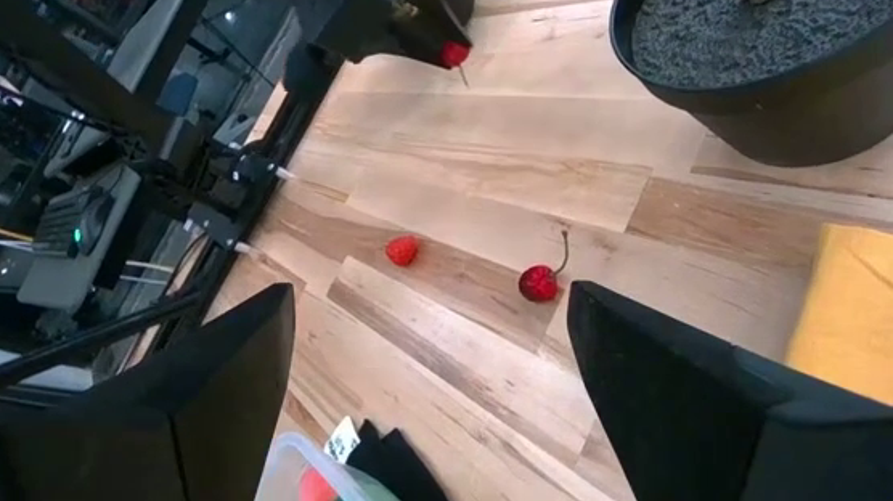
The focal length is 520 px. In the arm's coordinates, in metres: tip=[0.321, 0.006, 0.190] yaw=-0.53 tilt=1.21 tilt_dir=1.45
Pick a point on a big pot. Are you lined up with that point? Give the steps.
Big pot: at (799, 118)
Spot straight below the gripper: (758, 464)
Gap right in the image ≈ 0.076 m
Gap up in the image ≈ 0.106 m
Image right, in the arm's axes = (cos(yaw), sin(yaw)) = (cos(-0.53), sin(-0.53)) = (0.863, -0.506)
Image up, in the arm's axes = (-sin(yaw), cos(yaw)) = (0.506, 0.863)
Move = gap right × image right + gap up × image up = 0.076 × (0.863, -0.506) + 0.106 × (0.506, 0.863) = (0.119, 0.053) m
New position = tip + move = (0.321, 0.006) + (0.119, 0.053) = (0.440, 0.059) m
Distance to move = √(0.119² + 0.053²) = 0.130 m
Lined up (within 0.02 m)? 0.130 ≥ 0.02, so no
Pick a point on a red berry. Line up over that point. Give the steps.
Red berry: at (402, 248)
Spot straight below the gripper: (758, 464)
Gap right in the image ≈ -0.178 m
Gap up in the image ≈ 0.185 m
Image right, in the arm's axes = (cos(yaw), sin(yaw)) = (cos(-0.53), sin(-0.53)) = (0.863, -0.506)
Image up, in the arm's axes = (-sin(yaw), cos(yaw)) = (0.506, 0.863)
Move = gap right × image right + gap up × image up = -0.178 × (0.863, -0.506) + 0.185 × (0.506, 0.863) = (-0.060, 0.250) m
New position = tip + move = (0.321, 0.006) + (-0.060, 0.250) = (0.261, 0.256) m
Distance to move = √((-0.060)² + 0.250²) = 0.257 m
Lined up before the move (within 0.02 m)? 0.257 ≥ 0.02, so no
